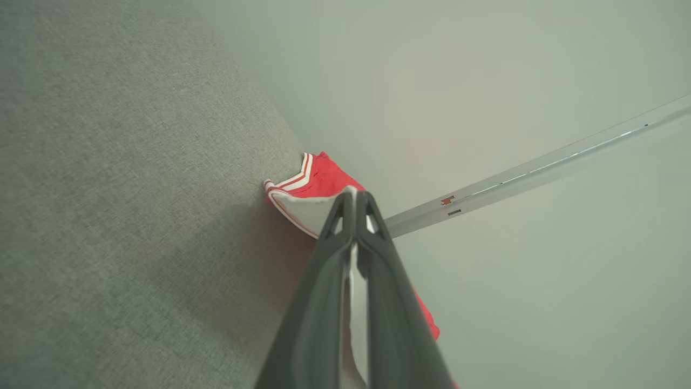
the spot at pixel (229, 268) distance from viewpoint (millimetres):
207
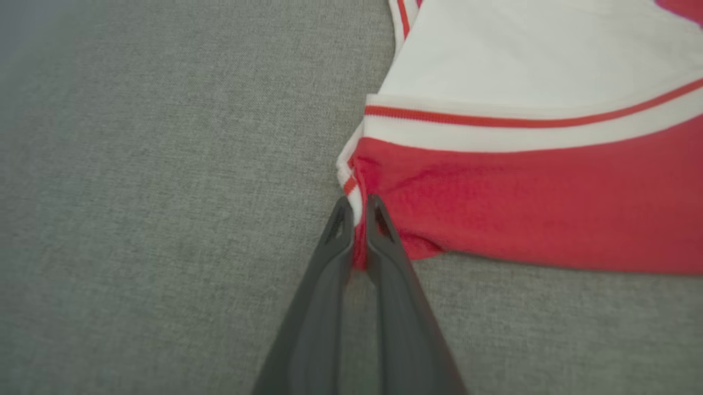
the spot at pixel (356, 52) distance from viewpoint (millimetres):
133
